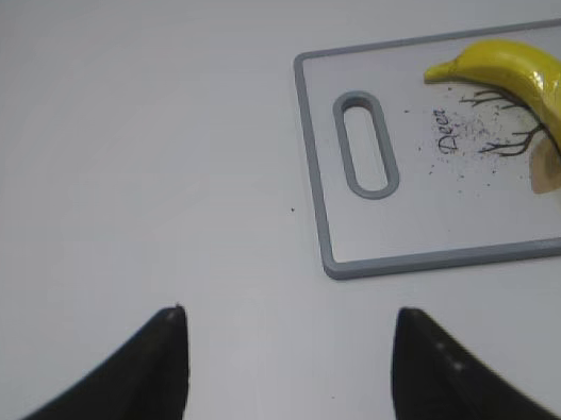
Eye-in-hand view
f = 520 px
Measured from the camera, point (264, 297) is 36.5 centimeters away.
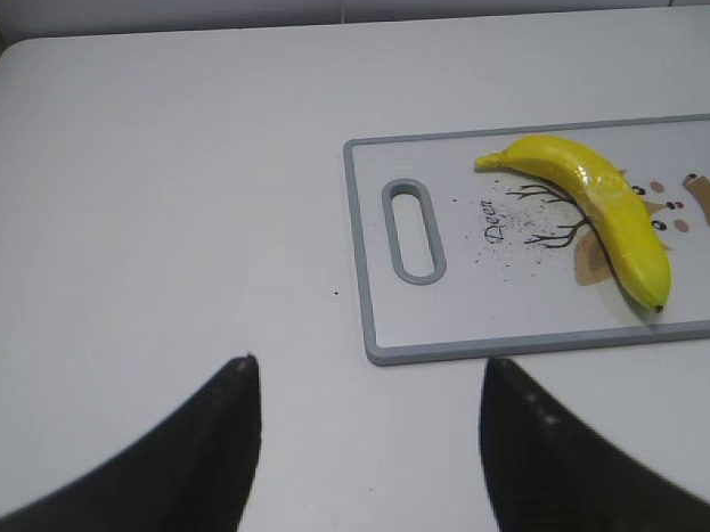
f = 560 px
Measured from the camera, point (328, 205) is 46.9 centimeters away.
